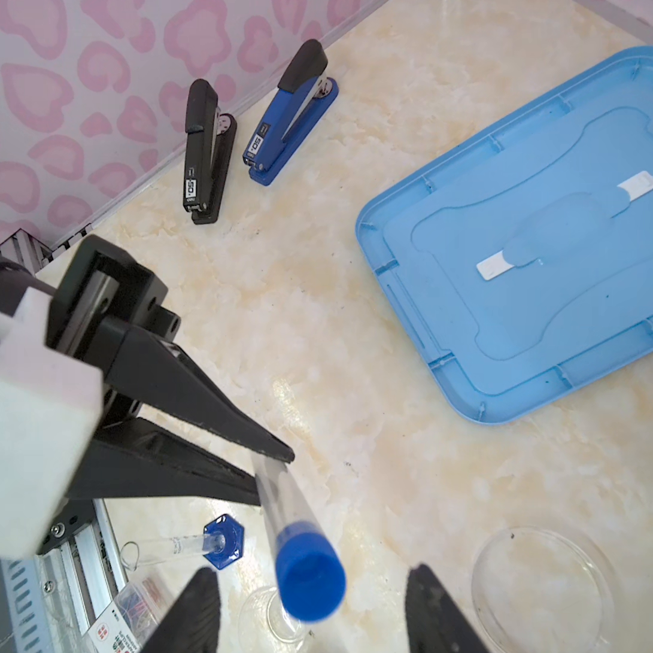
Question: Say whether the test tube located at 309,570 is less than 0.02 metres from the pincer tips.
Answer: Yes.

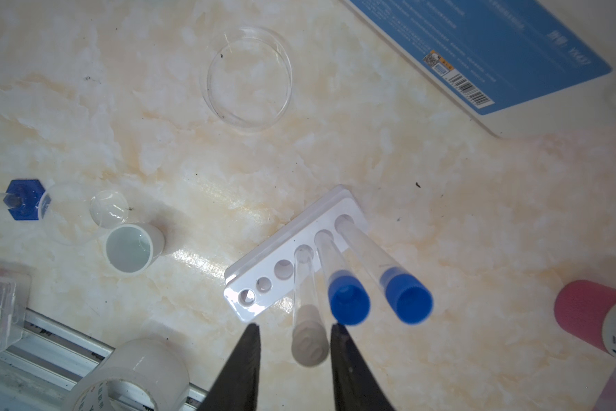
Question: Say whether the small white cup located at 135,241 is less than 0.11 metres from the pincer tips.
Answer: No.

